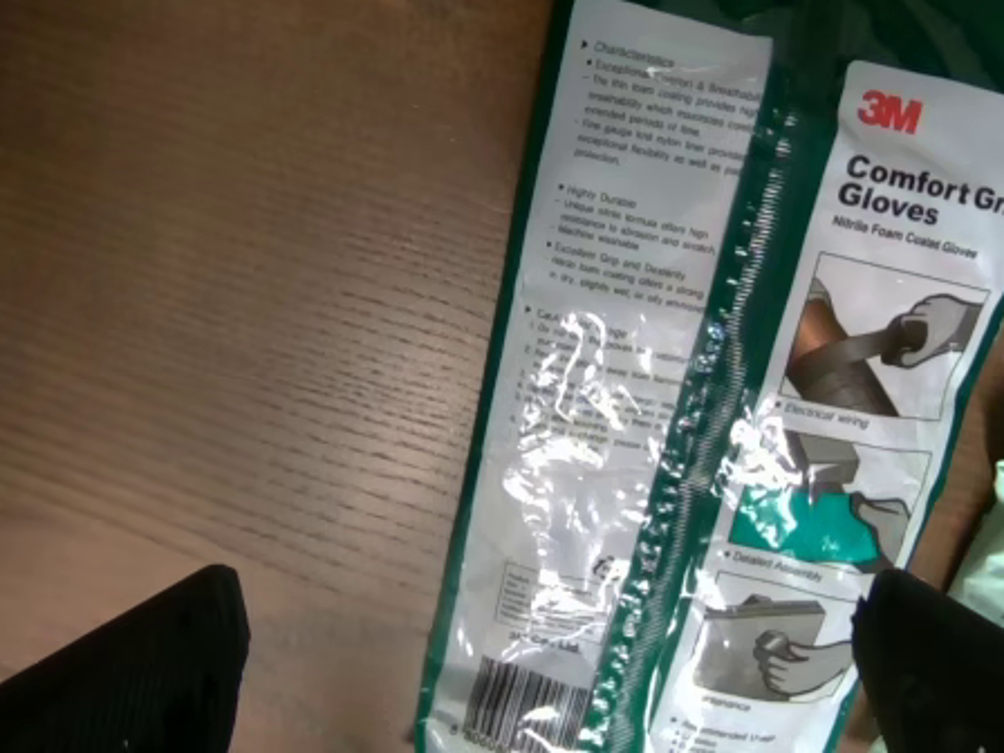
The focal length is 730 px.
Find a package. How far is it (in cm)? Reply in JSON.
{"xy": [816, 110], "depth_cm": 17.7}
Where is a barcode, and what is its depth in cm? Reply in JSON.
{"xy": [527, 709], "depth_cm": 22.8}
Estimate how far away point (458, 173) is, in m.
0.199
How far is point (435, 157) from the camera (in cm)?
19.8
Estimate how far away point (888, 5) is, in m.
0.174
